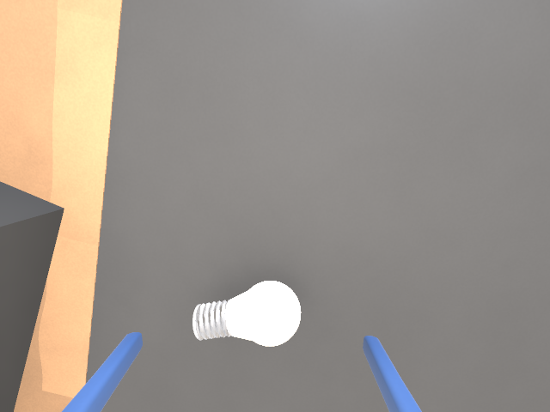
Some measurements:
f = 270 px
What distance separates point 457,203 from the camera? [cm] 9
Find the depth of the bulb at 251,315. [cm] 8
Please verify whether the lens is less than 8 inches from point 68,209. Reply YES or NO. YES
